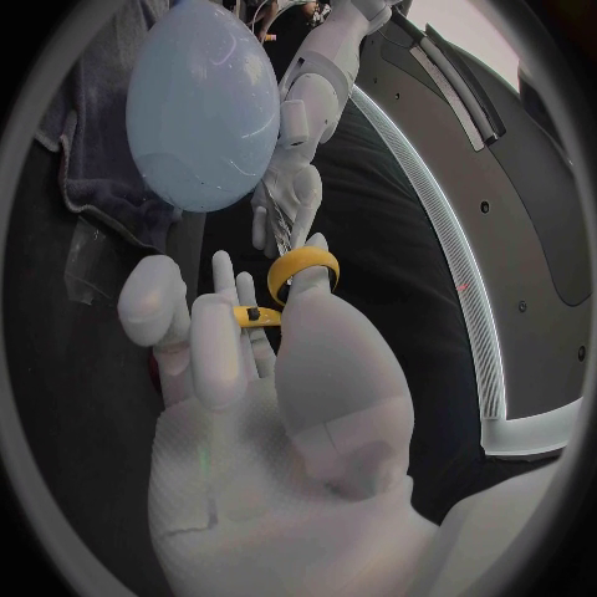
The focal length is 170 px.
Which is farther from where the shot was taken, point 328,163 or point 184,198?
point 328,163

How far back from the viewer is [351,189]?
3.303 ft

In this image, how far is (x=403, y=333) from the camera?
0.785 m

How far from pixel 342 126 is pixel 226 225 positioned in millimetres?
1464

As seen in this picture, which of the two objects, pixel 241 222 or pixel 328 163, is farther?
pixel 328 163

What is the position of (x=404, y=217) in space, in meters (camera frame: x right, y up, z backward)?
(0.827, 0.485, -1.037)

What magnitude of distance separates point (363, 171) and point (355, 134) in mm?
512

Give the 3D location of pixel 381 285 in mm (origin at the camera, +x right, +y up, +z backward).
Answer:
(474, 54, -840)

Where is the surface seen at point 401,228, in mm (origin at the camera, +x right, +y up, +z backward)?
(748, 391, -994)

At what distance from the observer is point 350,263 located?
843 mm

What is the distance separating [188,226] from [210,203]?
0.191 metres

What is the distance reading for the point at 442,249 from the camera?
1.022 meters

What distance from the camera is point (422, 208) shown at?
1129mm

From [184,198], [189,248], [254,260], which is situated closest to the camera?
[184,198]

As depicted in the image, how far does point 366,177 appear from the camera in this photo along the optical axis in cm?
108.2

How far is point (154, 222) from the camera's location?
176 millimetres

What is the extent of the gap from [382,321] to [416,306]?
0.286 meters

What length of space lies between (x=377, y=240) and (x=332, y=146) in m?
0.771

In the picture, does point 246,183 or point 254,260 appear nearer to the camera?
point 246,183

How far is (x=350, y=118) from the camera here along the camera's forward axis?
4.573 feet

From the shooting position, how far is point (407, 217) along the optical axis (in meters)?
1.044

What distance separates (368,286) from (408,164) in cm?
123.4

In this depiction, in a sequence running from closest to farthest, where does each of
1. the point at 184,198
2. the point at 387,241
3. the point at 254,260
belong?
the point at 184,198 → the point at 254,260 → the point at 387,241
